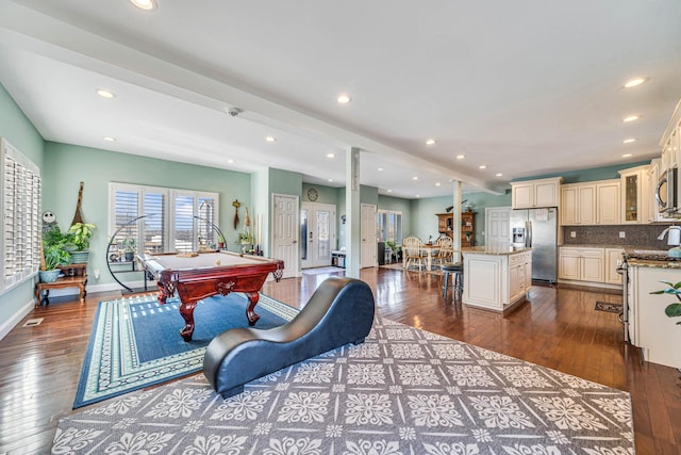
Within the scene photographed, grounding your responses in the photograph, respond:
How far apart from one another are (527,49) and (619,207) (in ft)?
18.8

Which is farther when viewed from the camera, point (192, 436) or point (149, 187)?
point (149, 187)

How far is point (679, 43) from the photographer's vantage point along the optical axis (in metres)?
2.14

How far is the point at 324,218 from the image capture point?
9.47 meters

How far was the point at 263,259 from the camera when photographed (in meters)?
3.75

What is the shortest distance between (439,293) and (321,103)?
13.2ft

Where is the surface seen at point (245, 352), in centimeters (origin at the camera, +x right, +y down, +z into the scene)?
(-71, 93, 206)

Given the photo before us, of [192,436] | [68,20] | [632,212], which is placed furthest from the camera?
[632,212]

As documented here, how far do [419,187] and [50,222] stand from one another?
888 cm

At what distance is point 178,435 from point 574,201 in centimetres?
817

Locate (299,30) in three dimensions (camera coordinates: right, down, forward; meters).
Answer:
(-0.30, -1.46, 2.06)

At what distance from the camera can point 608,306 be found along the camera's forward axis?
14.6 ft

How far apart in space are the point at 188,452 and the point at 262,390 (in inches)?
25.1

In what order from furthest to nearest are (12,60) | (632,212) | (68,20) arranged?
(632,212), (12,60), (68,20)

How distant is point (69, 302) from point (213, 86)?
14.9 feet

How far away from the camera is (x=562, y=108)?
10.7 ft

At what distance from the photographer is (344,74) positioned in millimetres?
2629

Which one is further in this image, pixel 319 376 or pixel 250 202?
pixel 250 202

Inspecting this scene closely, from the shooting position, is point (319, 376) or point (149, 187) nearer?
point (319, 376)

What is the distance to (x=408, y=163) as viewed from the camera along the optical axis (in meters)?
5.12

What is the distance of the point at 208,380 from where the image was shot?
7.26 feet

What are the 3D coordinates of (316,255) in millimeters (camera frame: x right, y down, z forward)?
(-804, 929, 9305)

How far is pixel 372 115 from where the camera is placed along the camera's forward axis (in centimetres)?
356
